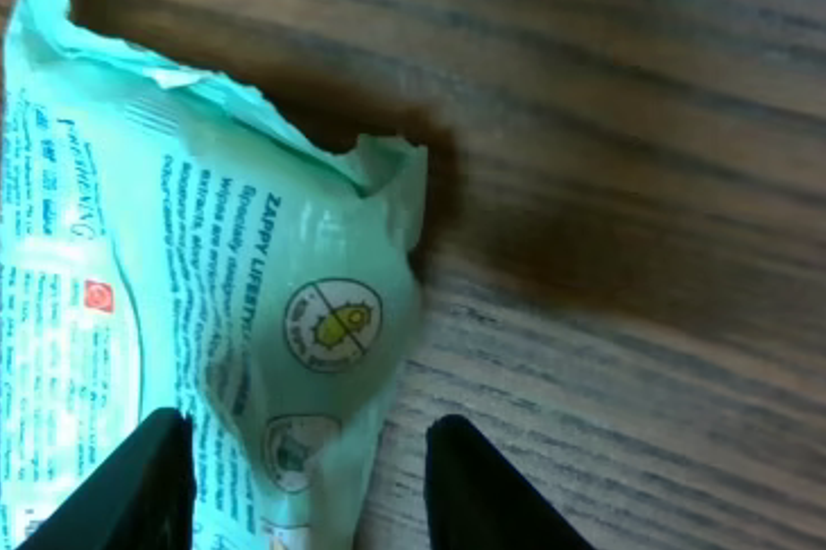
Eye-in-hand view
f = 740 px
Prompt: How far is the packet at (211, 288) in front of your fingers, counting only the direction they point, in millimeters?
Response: 10 mm

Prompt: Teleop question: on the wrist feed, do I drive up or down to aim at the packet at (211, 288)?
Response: Up

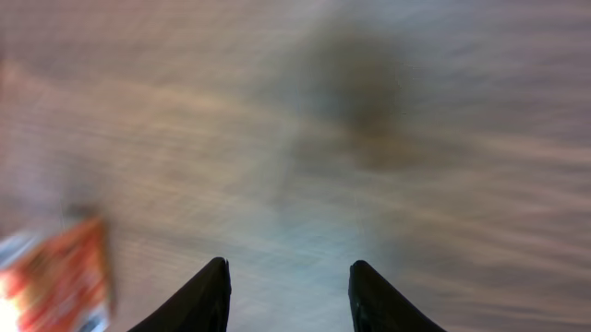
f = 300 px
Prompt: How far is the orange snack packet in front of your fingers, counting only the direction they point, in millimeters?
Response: 30 mm

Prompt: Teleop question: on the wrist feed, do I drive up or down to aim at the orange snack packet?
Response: Down

